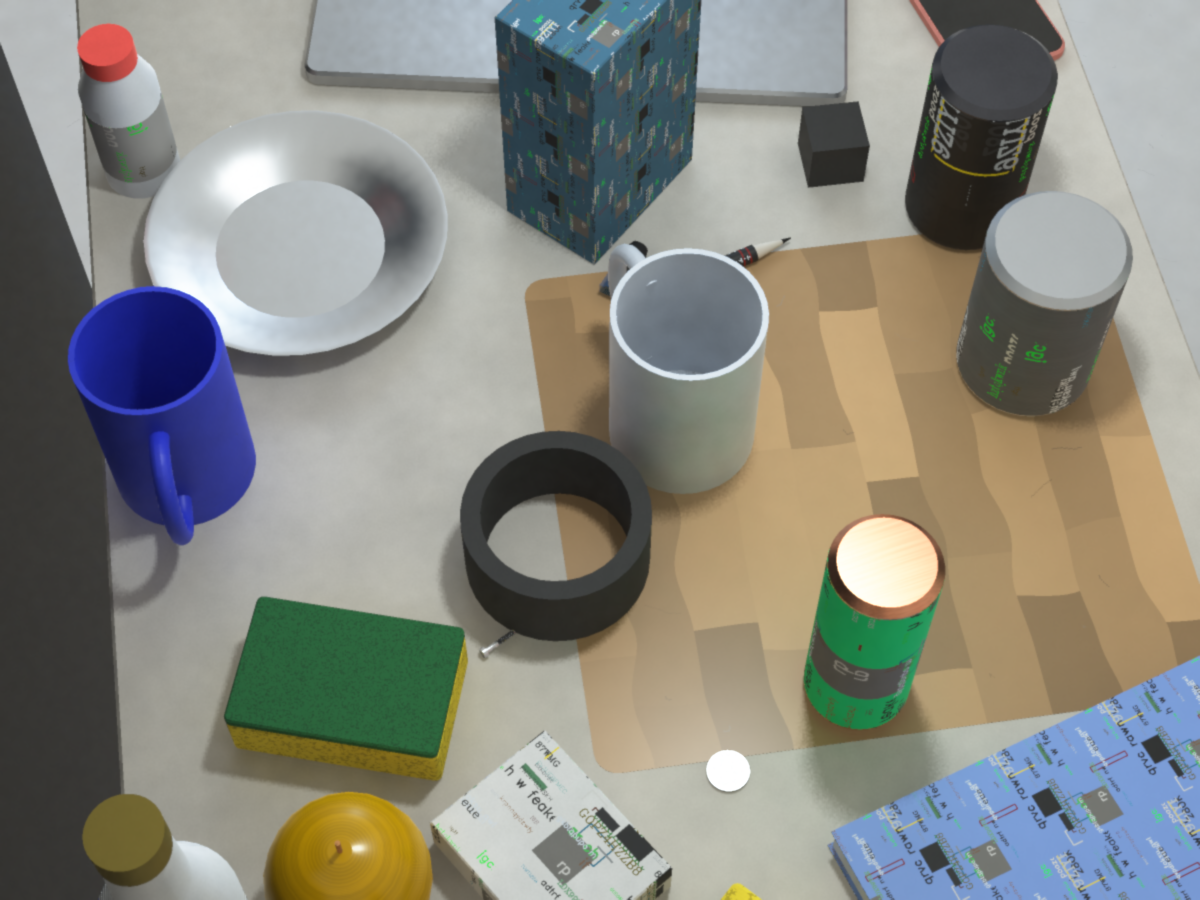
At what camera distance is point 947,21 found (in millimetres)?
1251

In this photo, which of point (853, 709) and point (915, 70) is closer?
point (853, 709)

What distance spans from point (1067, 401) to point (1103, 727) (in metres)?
0.19

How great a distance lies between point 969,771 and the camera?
0.99 metres

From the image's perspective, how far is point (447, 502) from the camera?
42.99 inches

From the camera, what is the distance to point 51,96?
231.6 centimetres

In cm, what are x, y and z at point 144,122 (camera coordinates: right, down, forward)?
(-25.2, -18.1, 114.3)

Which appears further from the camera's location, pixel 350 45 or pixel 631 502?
pixel 350 45

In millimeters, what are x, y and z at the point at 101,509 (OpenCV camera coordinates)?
(-442, 53, 1830)

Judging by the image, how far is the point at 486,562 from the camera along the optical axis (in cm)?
102.0

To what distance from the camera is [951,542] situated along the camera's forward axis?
1.08 m

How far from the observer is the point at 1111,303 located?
1.04m

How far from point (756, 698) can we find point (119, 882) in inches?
14.80

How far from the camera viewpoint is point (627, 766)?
1016mm

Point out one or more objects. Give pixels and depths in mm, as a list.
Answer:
- box (547, 835): 969 mm

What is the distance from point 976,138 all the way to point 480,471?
315 mm

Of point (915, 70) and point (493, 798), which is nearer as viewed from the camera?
point (493, 798)

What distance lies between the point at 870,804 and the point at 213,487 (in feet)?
1.21
